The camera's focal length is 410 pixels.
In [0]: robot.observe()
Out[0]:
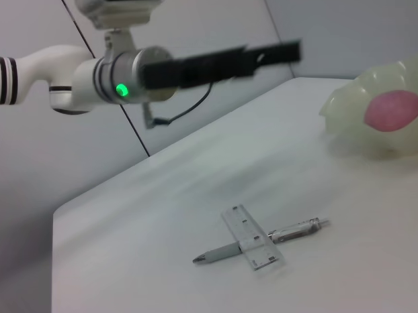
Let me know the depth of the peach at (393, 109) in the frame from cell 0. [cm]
approx. 45.5cm
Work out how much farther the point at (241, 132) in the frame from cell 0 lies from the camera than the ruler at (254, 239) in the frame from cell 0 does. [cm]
approx. 34.0cm
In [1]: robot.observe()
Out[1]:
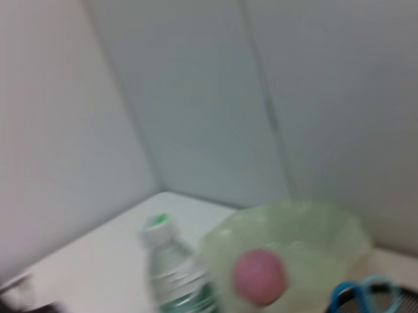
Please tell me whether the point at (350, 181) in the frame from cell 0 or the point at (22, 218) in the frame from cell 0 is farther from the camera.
the point at (22, 218) in the frame from cell 0
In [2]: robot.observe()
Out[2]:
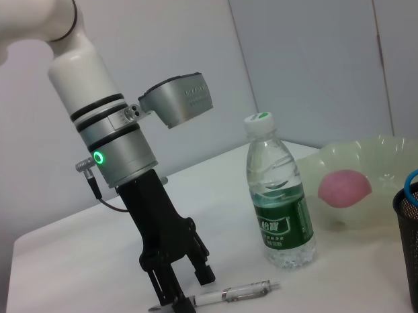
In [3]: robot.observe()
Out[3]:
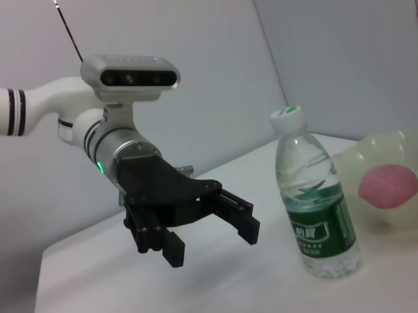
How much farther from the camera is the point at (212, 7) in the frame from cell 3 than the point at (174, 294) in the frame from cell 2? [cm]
42.4cm
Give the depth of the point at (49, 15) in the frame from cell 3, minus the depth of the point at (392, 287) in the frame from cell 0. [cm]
43.7cm
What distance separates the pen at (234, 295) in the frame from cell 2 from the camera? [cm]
approx. 44.2cm
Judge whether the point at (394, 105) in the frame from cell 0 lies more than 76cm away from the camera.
no
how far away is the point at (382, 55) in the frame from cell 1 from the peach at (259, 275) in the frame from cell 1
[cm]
approx. 27.1cm
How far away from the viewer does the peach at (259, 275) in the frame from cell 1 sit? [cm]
approx. 46.2cm
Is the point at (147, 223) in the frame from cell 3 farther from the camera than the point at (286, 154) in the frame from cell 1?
no
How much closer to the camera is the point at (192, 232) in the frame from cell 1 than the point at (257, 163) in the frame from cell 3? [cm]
11.6cm
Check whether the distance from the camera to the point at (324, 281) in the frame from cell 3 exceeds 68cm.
no
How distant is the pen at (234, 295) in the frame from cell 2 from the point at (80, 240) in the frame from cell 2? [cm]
approx. 37.4cm
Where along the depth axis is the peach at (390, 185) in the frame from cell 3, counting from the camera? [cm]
approx. 45.1cm
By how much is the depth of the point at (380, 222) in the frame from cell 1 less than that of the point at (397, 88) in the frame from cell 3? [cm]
9.6cm
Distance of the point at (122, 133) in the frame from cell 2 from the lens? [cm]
approx. 40.2cm
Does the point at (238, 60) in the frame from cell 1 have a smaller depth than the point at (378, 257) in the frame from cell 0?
no
